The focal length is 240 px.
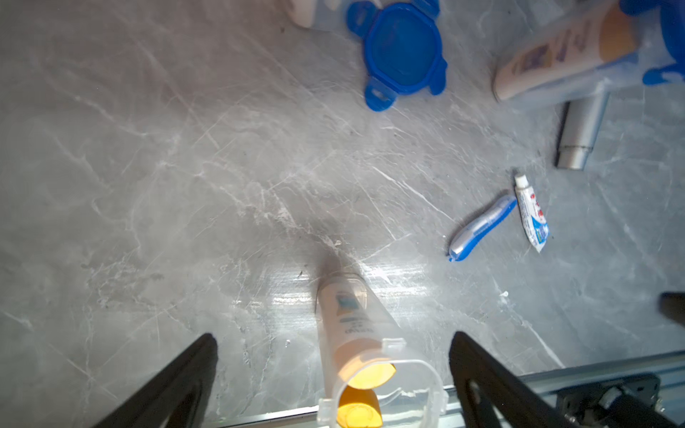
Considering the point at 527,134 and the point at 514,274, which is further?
the point at 514,274

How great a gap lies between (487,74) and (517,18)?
0.069 meters

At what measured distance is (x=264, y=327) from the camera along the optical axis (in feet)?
0.904

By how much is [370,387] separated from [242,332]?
16.5 cm

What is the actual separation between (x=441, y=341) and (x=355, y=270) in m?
0.159

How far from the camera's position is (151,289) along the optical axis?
0.815 feet

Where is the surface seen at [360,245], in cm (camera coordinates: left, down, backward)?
(-3.0, 3.9, -28.3)

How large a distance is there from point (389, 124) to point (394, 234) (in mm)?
121

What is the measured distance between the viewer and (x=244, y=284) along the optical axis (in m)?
0.265

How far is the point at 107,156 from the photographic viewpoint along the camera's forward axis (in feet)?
0.743

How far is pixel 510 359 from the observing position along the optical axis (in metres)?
0.349

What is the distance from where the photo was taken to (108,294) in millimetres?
242

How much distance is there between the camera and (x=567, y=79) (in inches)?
8.62

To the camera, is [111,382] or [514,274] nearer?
[111,382]

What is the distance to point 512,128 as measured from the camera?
0.299 m

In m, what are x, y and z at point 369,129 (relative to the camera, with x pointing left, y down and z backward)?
(-0.039, -0.084, -0.267)

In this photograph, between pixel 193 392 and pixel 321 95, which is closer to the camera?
pixel 193 392

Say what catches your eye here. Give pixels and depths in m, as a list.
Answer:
- desk (184,186): 0.241 m
- open cup (370,352): 0.160 m
